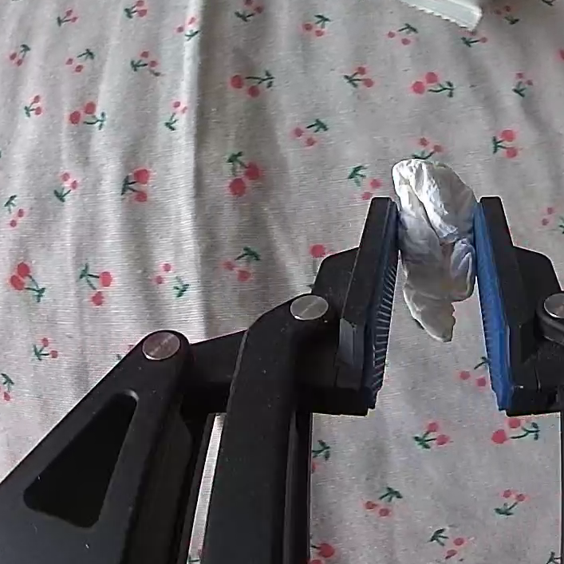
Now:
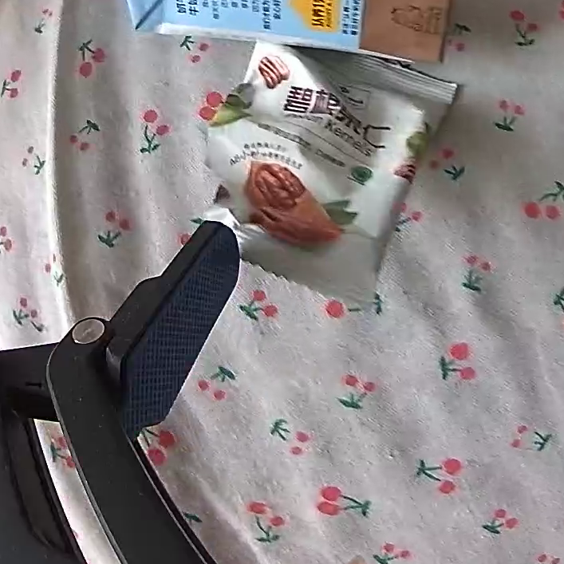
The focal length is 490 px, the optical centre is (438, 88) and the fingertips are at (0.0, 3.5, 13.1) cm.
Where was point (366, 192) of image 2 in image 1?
[456, 6]
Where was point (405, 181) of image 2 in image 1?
[480, 11]
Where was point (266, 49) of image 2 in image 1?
out of view
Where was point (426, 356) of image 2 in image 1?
[482, 134]
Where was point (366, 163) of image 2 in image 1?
out of view
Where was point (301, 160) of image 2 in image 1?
out of view
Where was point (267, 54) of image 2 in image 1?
out of view
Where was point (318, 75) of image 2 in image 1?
out of view
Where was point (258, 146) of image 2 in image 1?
out of view
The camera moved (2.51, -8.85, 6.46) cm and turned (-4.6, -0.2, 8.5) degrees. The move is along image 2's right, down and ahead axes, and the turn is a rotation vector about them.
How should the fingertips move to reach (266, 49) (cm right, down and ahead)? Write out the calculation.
Same point in image 1: out of view, so can't triangulate
Depth by eye ≈ 17.0 cm
Right of the camera ≈ -6.2 cm
Down from the camera ≈ -1.4 cm
Offset = (right, down, depth) - fingertips = (-6.2, -1.4, 17.0) - (0.0, 3.5, 13.1) = (-6.2, -4.9, 3.9) cm
Between the fingers? no
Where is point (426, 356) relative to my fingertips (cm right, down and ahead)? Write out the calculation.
Same point in image 1: (482, 134)
Lens distortion: too large to triangulate
Depth by eye ≈ 14.3 cm
Right of the camera ≈ -0.4 cm
Down from the camera ≈ 8.8 cm
Offset = (right, down, depth) - fingertips = (-0.4, 8.8, 14.3) - (0.0, 3.5, 13.1) = (-0.4, 5.3, 1.2) cm
Between the fingers? no
